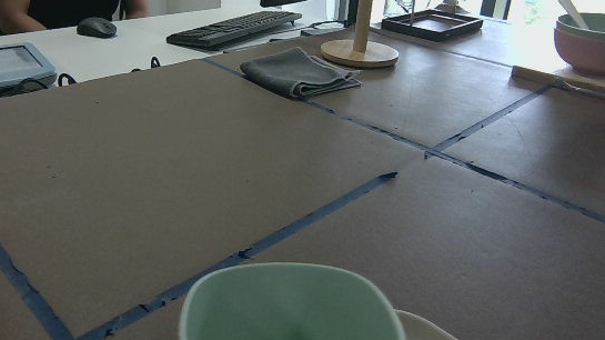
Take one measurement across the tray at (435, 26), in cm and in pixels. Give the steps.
True span ≈ 17.6 cm
Edge pixels: (391, 17), (474, 32)
Apparent span = √((474 − 391)² + (32 − 17)²) = 84 px
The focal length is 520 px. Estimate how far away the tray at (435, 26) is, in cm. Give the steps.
Distance from the camera = focal length × true span ÷ apparent span = 520 × 17.6 ÷ 84 = 109.0 cm
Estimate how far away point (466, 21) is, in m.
1.154
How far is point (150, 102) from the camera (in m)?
0.634
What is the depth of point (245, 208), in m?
0.424
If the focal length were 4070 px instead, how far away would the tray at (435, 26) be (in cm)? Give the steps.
Distance from the camera = focal length × true span ÷ apparent span = 4070 × 17.6 ÷ 84 = 852.8 cm
